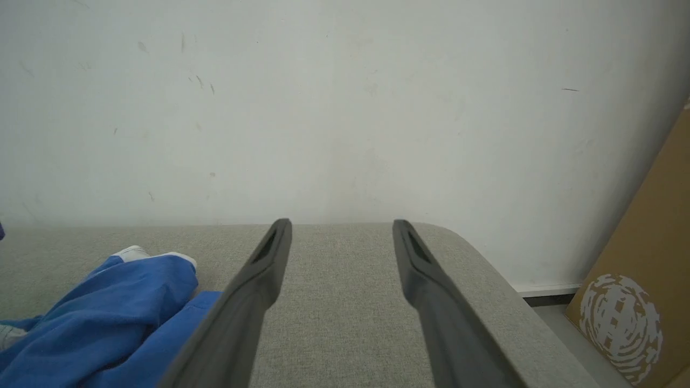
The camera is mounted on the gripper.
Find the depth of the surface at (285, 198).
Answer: The surface at (285, 198) is at a depth of 540 mm.
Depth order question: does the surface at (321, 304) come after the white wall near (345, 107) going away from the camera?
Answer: Nope
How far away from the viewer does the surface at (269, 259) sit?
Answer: In this image, the depth of the surface at (269, 259) is roughly 86 mm.
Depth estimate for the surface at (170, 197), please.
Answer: From the viewpoint of this photo, the surface at (170, 197) is 516 mm away.
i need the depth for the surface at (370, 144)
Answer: In camera coordinates, the surface at (370, 144) has a depth of 509 mm.
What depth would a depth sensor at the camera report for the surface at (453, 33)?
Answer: The camera sees the surface at (453, 33) at a depth of 440 mm.
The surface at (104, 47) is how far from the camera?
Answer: The surface at (104, 47) is at a depth of 386 mm.
